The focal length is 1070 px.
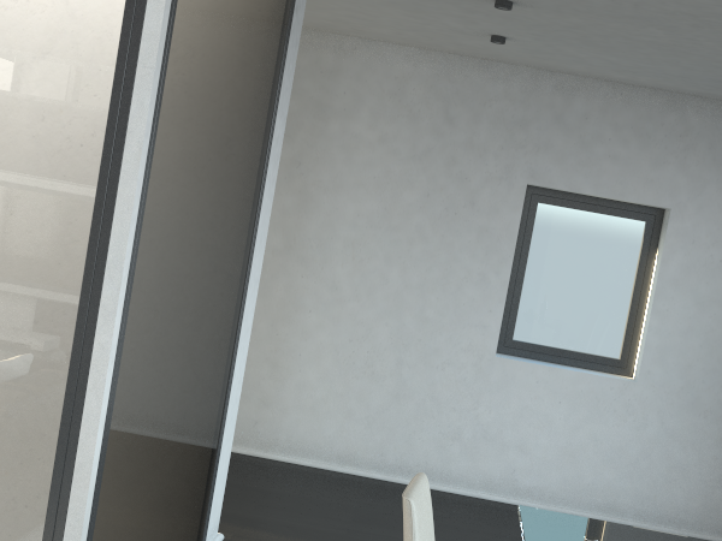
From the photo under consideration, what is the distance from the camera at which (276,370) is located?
6.80 m

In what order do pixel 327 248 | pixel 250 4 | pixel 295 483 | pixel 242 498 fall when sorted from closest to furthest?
1. pixel 250 4
2. pixel 242 498
3. pixel 295 483
4. pixel 327 248

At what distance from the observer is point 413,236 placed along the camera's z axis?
263 inches

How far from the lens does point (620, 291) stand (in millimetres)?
6766

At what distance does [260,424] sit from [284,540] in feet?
5.30

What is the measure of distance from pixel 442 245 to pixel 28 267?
389 centimetres

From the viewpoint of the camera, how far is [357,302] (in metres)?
6.72

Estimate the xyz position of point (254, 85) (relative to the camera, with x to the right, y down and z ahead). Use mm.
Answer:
(-416, -725, 4242)

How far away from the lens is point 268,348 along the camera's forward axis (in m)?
6.80

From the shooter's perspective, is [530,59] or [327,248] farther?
[327,248]

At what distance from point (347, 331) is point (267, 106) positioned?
2.45 m

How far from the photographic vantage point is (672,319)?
653 cm

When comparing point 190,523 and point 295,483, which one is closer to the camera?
point 190,523

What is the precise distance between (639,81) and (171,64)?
12.7 ft

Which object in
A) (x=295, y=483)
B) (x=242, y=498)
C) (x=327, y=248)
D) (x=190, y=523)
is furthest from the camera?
(x=327, y=248)

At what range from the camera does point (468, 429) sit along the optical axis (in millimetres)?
6691

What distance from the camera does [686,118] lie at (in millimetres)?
6462

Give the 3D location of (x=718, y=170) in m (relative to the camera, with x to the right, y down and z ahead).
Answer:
(2.20, -0.62, 6.46)

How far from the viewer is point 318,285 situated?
6.74 meters

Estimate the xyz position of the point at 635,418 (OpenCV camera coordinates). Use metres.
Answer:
(1.72, 0.93, 6.58)

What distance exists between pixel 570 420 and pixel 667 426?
0.60 m

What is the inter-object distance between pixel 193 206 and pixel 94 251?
67cm
